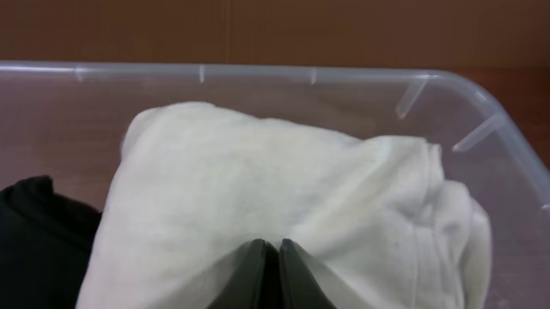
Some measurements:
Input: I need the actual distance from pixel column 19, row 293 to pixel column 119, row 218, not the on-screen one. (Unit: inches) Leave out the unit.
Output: 3
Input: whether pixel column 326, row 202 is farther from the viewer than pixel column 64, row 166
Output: No
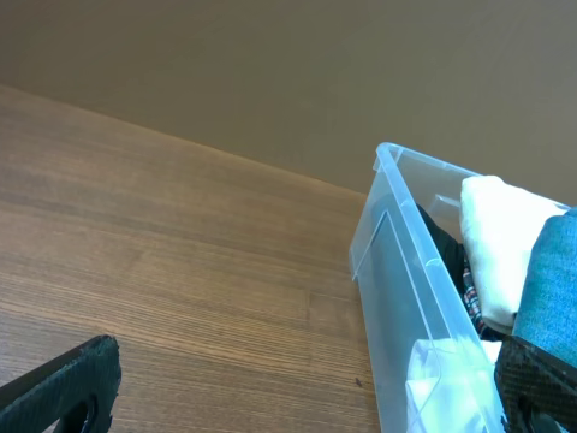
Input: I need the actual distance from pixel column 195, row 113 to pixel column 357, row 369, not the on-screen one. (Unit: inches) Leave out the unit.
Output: 17
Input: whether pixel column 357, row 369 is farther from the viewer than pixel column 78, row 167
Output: No
